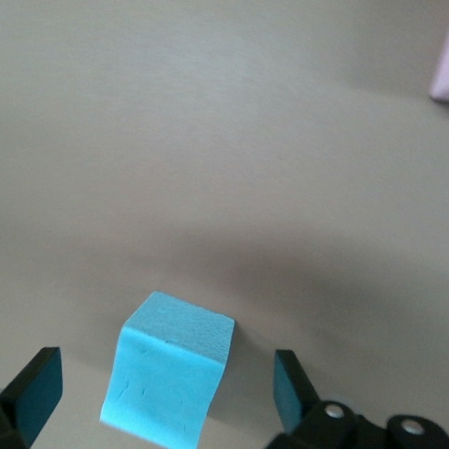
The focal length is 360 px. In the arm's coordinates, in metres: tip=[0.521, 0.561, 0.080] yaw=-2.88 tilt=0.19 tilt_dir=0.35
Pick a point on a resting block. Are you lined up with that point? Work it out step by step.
Resting block: pixel (172, 350)
Spot straight below the gripper: (203, 294)
Gap right in the picture: about -0.007 m
Gap up in the picture: about -0.012 m
Picture right, in the arm's axes = (cos(yaw), sin(yaw)) = (cos(-2.88), sin(-2.88)) = (-0.966, -0.259)
Picture up, in the arm's axes = (-sin(yaw), cos(yaw)) = (0.259, -0.966)
Move = gap right * picture right + gap up * picture up = -0.007 * (-0.966, -0.259) + (-0.012) * (0.259, -0.966) = (0.004, 0.013) m
Target = tip + move = (0.521, 0.561) + (0.004, 0.013) = (0.525, 0.574) m
Distance to move = sqrt(0.004^2 + 0.013^2) = 0.014 m
Lined up (within 0.02 m)? 0.014 < 0.02, so yes
